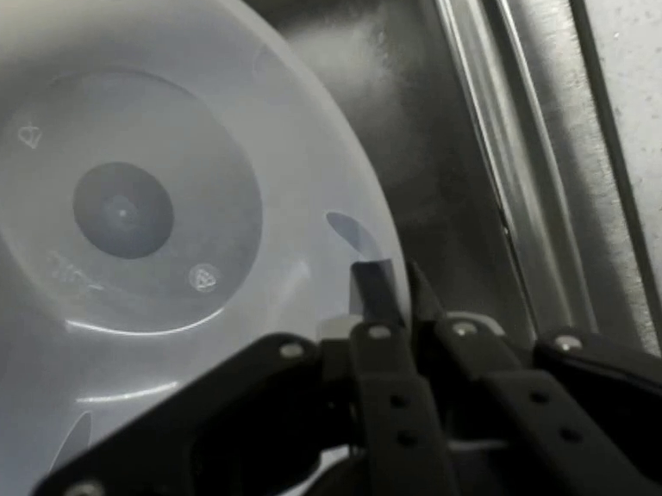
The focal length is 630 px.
point (294, 292) distance from viewpoint = 22.7 centimeters
point (252, 219) observed depth = 23.6 centimeters
sensor-to-point (150, 182) distance = 23.2 centimeters
point (346, 258) depth from viewpoint = 20.1 centimeters
point (146, 190) depth = 23.4 centimeters
farther target (point (27, 96), point (490, 384)) = point (27, 96)
